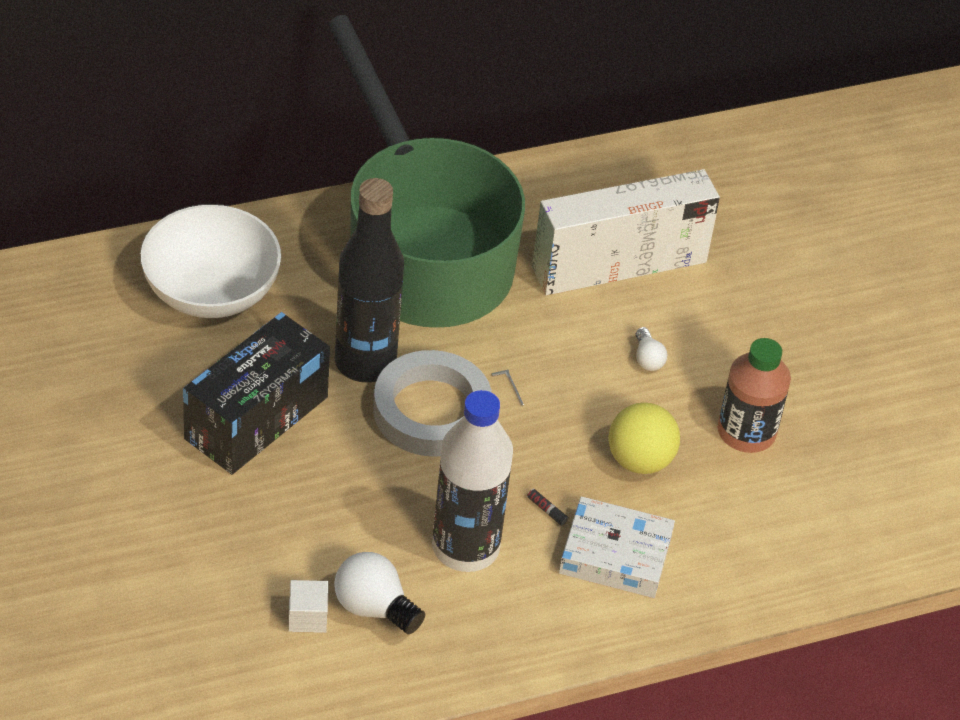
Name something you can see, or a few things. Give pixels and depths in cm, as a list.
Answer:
- box (617,547): 230.0 cm
- cube (308,606): 222.3 cm

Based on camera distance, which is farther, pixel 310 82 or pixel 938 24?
pixel 938 24

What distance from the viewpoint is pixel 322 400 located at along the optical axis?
2417mm

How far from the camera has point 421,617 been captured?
2.227 metres

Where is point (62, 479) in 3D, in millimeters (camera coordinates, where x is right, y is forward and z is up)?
(-383, 2336, -109)

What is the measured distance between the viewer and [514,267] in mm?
2514

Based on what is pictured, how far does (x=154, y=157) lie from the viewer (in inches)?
108.70

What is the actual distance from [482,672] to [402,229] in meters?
0.535

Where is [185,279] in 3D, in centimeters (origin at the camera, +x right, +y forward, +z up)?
(-28.9, 250.4, 7.9)

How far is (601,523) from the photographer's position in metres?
2.316

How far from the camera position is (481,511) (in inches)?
88.02

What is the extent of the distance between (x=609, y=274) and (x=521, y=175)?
170 millimetres

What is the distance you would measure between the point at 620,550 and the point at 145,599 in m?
0.427

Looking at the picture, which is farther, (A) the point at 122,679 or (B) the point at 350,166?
(B) the point at 350,166

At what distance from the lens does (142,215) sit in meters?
2.821

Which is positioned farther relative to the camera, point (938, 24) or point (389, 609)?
point (938, 24)

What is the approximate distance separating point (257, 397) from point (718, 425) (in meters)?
0.445

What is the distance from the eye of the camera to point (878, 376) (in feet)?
8.183
